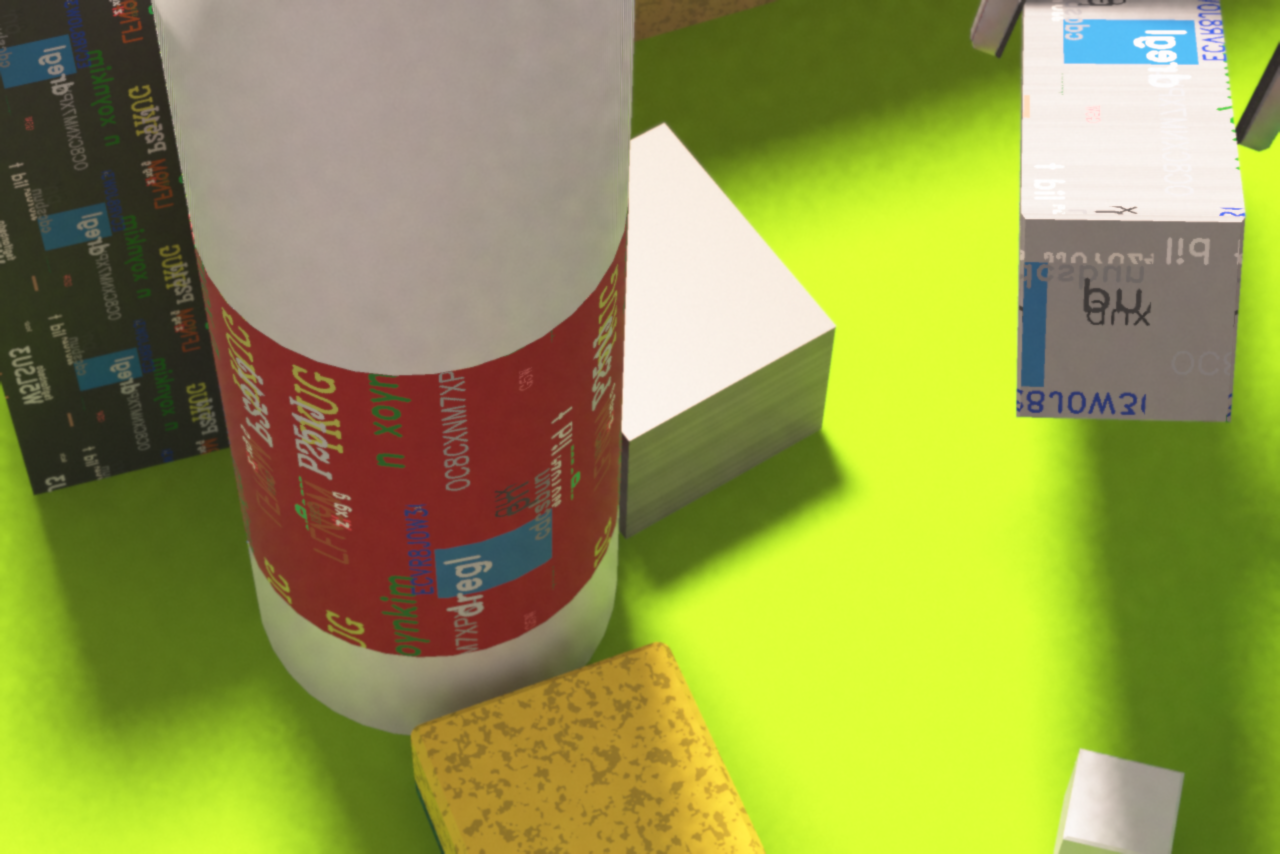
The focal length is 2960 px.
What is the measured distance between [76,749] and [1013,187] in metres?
0.288

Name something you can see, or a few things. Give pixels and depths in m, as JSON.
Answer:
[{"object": "box", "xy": [1127, 213], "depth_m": 0.558}]

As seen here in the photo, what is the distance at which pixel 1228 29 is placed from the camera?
0.824m

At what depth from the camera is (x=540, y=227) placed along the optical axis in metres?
0.545

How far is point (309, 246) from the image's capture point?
0.539m

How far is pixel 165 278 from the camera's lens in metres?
0.676

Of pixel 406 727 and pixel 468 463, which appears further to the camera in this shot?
pixel 406 727

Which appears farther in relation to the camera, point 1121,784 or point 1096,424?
point 1096,424

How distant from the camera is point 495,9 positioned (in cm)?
50.0

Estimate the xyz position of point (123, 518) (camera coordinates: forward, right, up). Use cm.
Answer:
(73.1, -12.8, -2.3)

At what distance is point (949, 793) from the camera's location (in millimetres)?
696

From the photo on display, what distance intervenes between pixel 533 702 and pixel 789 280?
0.124 metres

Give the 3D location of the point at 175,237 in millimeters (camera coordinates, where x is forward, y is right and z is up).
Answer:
(665, -104, 43)

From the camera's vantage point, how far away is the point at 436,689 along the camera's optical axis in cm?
68.1

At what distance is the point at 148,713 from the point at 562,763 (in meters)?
0.107

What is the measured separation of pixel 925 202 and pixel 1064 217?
231mm

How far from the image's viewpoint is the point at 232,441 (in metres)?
0.641

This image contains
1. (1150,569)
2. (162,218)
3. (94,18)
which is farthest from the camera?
(1150,569)
